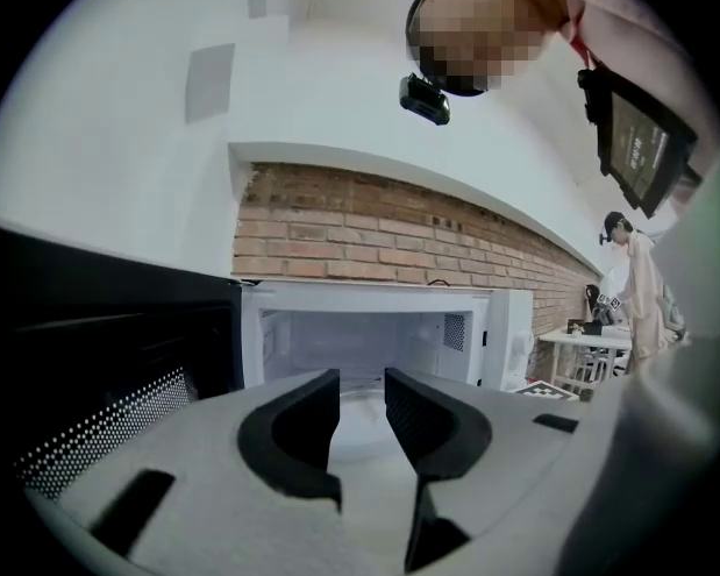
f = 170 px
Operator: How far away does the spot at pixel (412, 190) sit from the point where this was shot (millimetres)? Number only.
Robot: 639
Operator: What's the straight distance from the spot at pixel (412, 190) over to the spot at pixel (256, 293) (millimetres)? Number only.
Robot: 697
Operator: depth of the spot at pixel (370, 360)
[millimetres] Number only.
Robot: 468
